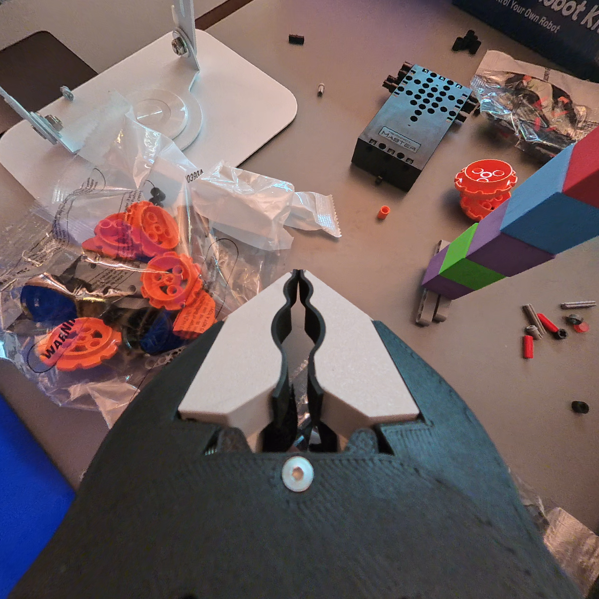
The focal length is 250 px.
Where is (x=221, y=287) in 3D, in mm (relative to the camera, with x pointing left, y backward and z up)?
(51, -167, 8)

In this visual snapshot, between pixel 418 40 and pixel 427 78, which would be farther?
pixel 418 40

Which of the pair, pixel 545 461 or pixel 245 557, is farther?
pixel 545 461

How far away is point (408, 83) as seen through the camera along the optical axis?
0.217 m

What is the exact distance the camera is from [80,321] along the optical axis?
158 millimetres

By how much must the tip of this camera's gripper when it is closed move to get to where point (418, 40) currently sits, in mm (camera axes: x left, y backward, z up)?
(-127, -116, 260)

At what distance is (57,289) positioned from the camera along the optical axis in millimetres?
156

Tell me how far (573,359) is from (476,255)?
0.429 ft

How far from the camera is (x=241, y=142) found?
0.724 ft

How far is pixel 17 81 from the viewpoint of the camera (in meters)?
0.237

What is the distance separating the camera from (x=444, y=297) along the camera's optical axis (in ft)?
0.599

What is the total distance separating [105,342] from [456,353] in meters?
0.234

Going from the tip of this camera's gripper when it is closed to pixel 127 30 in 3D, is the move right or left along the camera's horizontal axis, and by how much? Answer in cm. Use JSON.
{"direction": "left", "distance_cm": 17.9}

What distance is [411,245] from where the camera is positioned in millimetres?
202

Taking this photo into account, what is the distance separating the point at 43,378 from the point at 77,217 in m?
0.105

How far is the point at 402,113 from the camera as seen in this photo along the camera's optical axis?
0.208 m

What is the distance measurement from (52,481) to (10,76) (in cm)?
35.5

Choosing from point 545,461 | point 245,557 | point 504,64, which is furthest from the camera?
point 504,64

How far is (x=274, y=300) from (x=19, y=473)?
164 mm

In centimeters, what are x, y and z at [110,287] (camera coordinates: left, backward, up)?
(12.2, -16.2, 0.8)

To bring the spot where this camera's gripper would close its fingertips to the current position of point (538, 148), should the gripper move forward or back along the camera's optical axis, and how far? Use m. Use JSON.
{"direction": "forward", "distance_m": 0.067}

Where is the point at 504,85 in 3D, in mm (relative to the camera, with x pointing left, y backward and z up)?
(-197, -242, 206)

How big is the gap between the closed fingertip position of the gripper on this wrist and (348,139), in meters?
0.158

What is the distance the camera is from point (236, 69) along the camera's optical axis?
24.5 cm

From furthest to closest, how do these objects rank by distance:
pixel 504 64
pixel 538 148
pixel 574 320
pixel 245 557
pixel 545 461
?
pixel 504 64
pixel 538 148
pixel 574 320
pixel 545 461
pixel 245 557

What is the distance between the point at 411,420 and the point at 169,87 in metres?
0.316

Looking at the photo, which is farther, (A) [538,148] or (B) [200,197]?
(A) [538,148]
